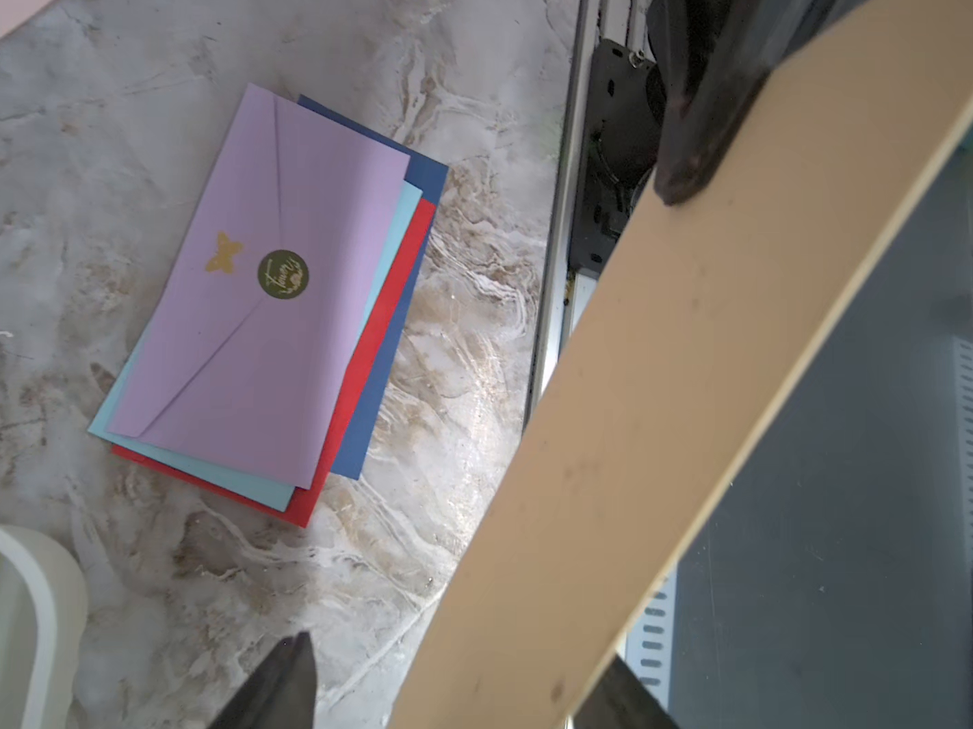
Query: As the gripper's camera sees it, which way, up or down, to aim at the brown round seal sticker near (x=284, y=273)?
Result: up
Query: In the direction the fingers point, how far is the brown round seal sticker near (x=284, y=273) ahead of the jaws (cm)? Number only.
Result: 22.7
Query: With respect to the gripper, is the brown round seal sticker near (x=284, y=273) located on the left or on the right?
Result: left
